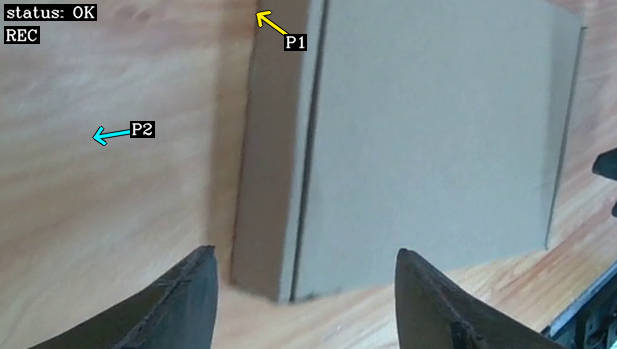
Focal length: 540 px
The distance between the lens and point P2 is 16.4 cm.
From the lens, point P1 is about 19.5 cm away.
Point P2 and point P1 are 7.2 cm apart.
